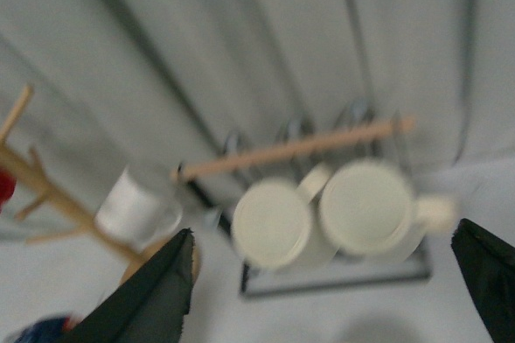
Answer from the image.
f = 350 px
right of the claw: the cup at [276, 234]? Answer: nope
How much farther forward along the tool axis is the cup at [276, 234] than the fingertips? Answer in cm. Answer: 12.3 centimeters
